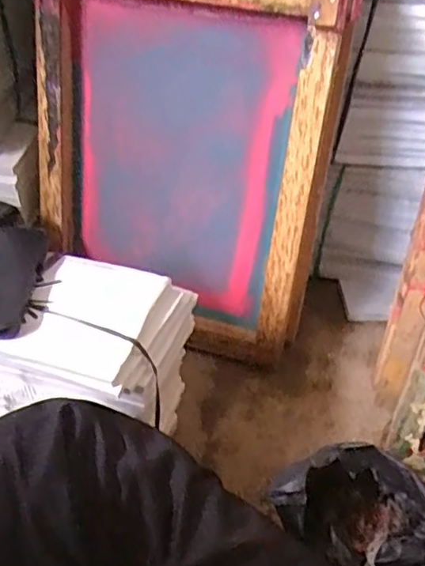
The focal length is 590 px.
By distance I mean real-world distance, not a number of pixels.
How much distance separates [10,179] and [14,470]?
0.451m

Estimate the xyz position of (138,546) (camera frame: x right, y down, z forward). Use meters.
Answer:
(-0.061, 0.215, 0.468)

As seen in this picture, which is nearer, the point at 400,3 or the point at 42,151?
the point at 400,3

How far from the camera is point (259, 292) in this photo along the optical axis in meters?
0.788

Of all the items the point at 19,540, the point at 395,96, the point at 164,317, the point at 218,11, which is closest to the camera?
the point at 19,540

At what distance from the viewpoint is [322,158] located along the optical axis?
2.259 feet

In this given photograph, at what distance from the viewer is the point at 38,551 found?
0.454 m

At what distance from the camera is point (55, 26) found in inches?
28.35

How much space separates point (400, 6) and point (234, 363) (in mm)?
470

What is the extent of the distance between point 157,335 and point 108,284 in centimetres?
8.5

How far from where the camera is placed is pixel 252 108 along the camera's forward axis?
702 millimetres

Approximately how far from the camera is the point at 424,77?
2.344ft

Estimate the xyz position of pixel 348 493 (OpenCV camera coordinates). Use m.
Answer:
(0.144, 0.223, 0.609)

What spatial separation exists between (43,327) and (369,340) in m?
0.492

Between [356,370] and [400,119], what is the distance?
1.088 ft

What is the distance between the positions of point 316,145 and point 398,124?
5.80 inches

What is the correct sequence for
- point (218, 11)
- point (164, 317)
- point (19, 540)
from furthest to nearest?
point (218, 11)
point (164, 317)
point (19, 540)

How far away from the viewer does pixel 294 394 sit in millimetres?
788

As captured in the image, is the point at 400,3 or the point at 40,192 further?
the point at 40,192

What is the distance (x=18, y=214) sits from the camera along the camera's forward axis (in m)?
0.807

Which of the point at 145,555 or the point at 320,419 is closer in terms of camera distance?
the point at 145,555

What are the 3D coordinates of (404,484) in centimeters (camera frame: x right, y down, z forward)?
(19.2, 20.2, 57.9)

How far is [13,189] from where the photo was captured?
0.798 m
